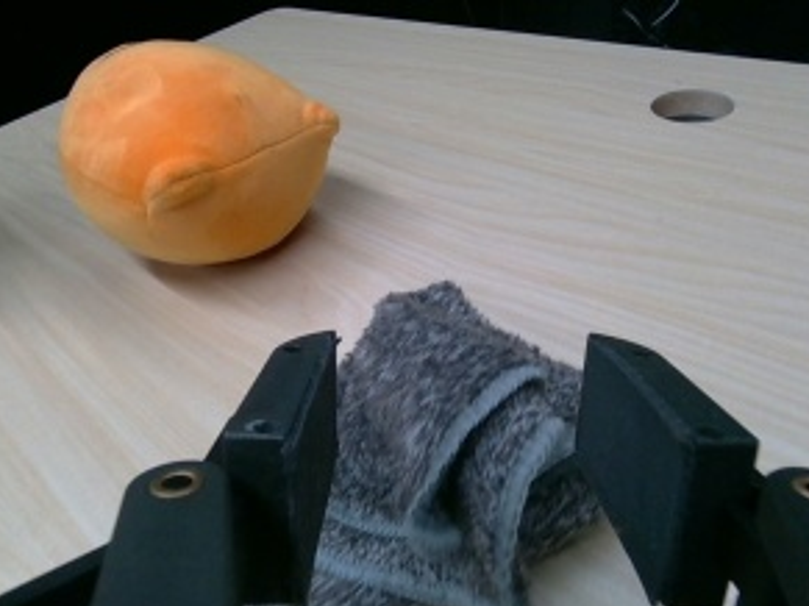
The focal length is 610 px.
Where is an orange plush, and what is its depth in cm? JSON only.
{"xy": [198, 140], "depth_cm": 27.0}
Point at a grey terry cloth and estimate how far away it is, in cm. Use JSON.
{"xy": [454, 507], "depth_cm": 14.7}
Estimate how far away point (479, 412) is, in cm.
14.0
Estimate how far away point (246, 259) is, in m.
0.34
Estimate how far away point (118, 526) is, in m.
0.06
